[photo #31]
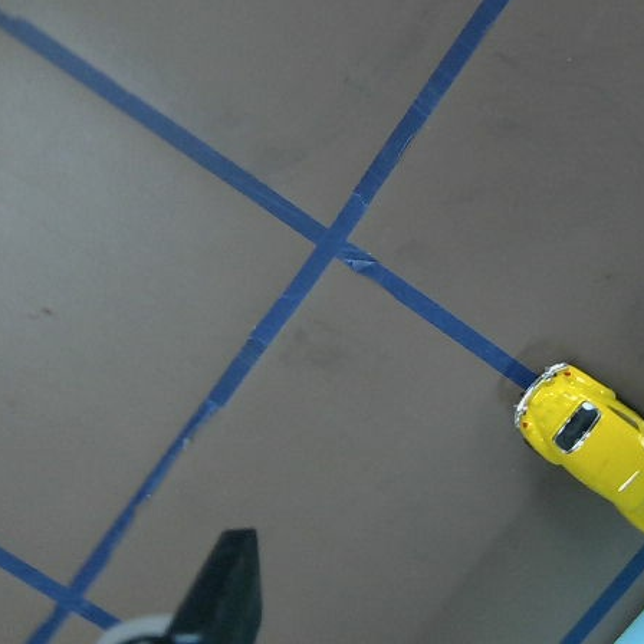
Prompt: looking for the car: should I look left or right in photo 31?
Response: Right.

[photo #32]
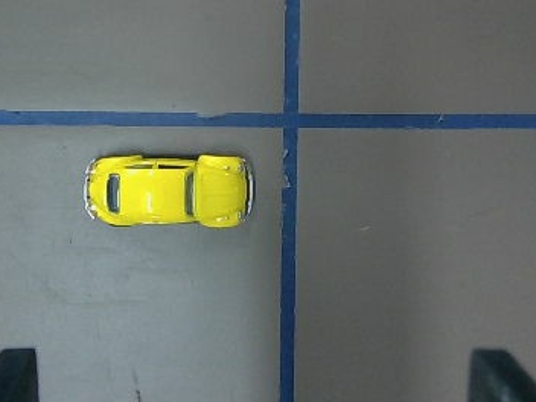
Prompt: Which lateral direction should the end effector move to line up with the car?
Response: Left.

